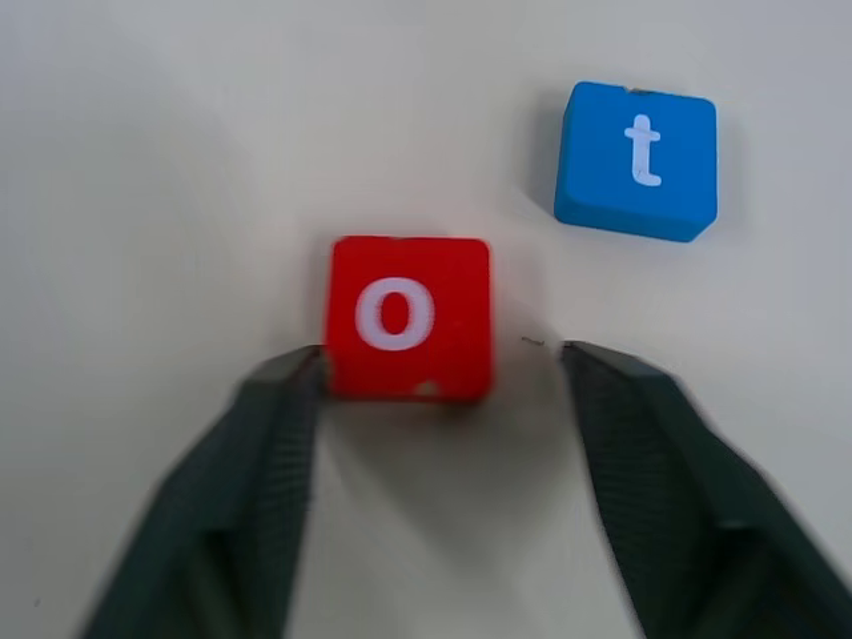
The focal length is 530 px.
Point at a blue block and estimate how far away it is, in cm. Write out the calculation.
Position in the image: (637, 160)
Opposite edges: (562, 151), (716, 173)
Apparent span = sqrt((716 - 562)**2 + (173 - 151)**2) = 156 px
Actual span ~ 3.5 cm
Distance from the camera = focal length * actual span / apparent span = 530 * 3.5 / 156 = 11.9 cm
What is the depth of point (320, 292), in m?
0.124
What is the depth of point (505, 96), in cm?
13.6
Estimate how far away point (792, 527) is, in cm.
6.3
